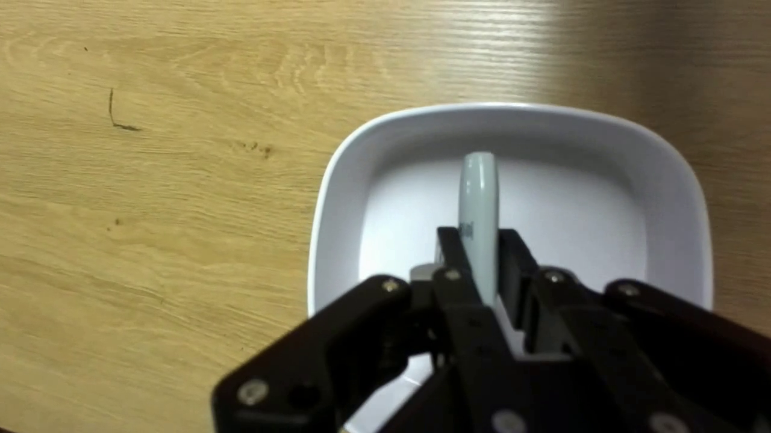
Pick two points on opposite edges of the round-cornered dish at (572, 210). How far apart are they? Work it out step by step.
Physical size: about 16.6 cm
Edge pixels: (315, 210), (705, 204)
Apparent size = sqrt((705 - 315)^2 + (210 - 204)^2) = 390 px
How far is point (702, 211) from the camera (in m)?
0.174
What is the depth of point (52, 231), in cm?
34.9
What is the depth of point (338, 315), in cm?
10.7
